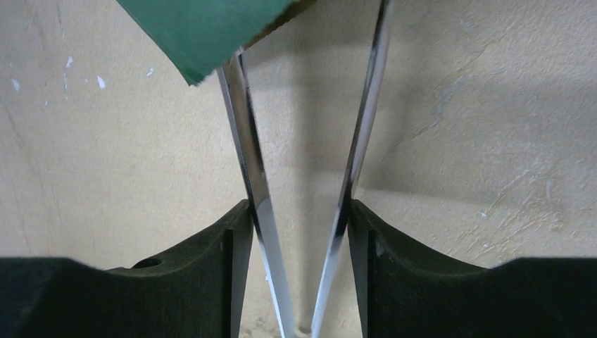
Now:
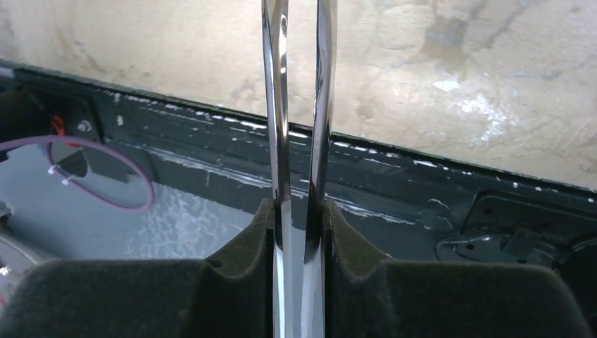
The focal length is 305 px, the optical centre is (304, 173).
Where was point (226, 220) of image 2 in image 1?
out of view
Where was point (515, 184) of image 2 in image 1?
out of view
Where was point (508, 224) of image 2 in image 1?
moved
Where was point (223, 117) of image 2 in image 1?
out of view
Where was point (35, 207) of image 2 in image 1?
out of view
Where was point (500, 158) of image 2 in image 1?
out of view
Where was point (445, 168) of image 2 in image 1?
out of view
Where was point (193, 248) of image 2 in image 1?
out of view
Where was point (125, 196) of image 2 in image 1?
out of view
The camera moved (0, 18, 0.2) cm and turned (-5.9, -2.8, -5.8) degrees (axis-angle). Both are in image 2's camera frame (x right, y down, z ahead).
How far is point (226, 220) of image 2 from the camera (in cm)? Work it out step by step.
In image 1: out of view, so can't triangulate
Depth by eye ≈ 37.0 cm
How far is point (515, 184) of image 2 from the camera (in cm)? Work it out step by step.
In image 1: out of view, so can't triangulate
Depth by eye ≈ 22.9 cm
